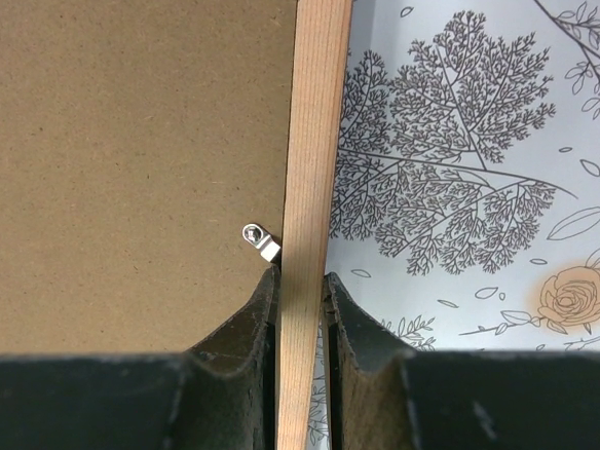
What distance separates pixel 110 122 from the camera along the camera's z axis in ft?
0.49

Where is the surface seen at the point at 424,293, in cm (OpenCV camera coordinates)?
(5.0, 2.7, 15.9)

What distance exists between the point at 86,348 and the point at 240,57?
0.14m

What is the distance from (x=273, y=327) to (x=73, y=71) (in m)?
0.12

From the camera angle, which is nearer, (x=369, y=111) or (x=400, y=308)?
(x=369, y=111)

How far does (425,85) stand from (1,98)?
15.0 cm

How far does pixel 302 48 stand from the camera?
0.12 m

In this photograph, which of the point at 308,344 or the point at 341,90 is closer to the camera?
the point at 341,90

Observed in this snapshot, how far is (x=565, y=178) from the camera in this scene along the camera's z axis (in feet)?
0.45

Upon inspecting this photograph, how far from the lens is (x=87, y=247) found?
167mm

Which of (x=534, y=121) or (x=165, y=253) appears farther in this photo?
(x=165, y=253)

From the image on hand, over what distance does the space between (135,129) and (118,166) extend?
0.053 feet

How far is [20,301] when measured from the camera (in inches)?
7.02

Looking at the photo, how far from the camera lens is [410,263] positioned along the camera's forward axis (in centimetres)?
15.5

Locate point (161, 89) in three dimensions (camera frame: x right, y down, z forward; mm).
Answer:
(-49, -48, 144)

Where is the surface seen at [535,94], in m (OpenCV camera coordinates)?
(0.077, -0.043, 0.129)

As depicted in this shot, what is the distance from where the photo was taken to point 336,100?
0.13m

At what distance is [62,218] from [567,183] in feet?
0.63

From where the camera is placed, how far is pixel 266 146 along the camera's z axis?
148 mm

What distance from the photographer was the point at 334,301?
11.1 centimetres
